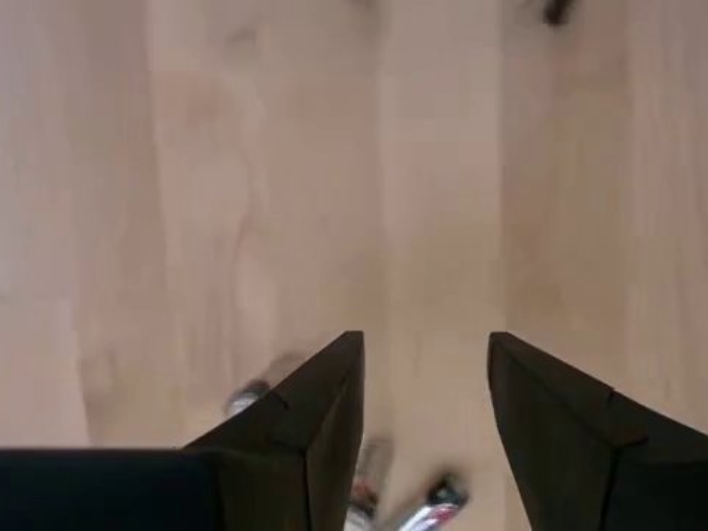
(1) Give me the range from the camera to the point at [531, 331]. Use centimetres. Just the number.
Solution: 18.7
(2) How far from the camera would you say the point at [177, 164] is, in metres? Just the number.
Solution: 0.211
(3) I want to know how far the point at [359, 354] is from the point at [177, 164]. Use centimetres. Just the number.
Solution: 15.4
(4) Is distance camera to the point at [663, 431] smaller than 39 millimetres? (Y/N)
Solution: N
